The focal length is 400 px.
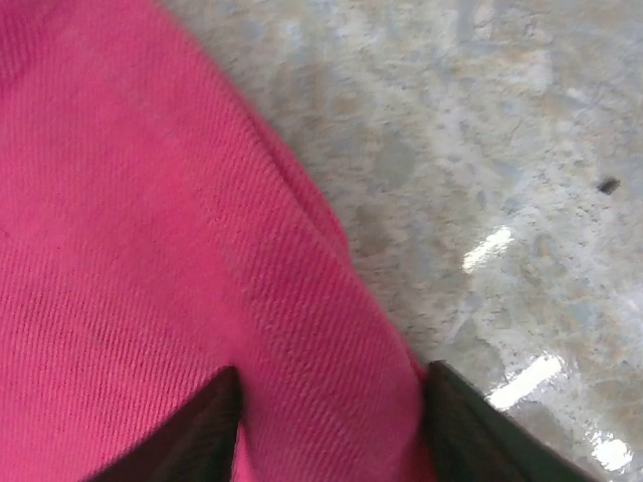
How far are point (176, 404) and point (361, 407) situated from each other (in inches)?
1.79

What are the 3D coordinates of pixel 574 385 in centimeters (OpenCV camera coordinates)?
(6.1, 3.5, 9.7)

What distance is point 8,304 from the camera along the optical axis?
9.4 centimetres

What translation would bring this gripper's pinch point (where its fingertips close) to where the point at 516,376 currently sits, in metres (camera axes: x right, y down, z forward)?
(0.046, -0.002, 0.002)

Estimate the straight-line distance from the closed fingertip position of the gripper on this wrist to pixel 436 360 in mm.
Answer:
26

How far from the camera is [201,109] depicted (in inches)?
3.24

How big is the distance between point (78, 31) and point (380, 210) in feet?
0.249

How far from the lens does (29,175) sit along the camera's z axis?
9.0 centimetres

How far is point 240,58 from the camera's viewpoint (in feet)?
0.283

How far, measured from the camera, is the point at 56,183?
8.9 centimetres

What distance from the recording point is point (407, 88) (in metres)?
0.085

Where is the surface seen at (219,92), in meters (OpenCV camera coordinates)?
(-0.022, -0.031, 0.082)

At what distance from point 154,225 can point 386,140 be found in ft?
0.181

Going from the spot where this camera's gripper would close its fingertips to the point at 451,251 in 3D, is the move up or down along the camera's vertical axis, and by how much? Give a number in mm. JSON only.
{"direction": "up", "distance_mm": 33}

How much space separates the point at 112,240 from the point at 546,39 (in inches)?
4.09

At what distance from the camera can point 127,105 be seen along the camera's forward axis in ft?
0.278

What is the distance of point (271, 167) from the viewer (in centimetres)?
8.1

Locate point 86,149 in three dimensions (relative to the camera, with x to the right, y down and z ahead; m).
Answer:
(-0.053, -0.021, 0.088)

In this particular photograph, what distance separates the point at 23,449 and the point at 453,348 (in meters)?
0.113

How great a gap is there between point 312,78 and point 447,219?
44mm

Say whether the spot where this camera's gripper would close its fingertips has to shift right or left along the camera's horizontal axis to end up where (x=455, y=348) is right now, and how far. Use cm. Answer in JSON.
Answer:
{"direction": "right", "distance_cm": 3.0}

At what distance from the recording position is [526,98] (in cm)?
8.4
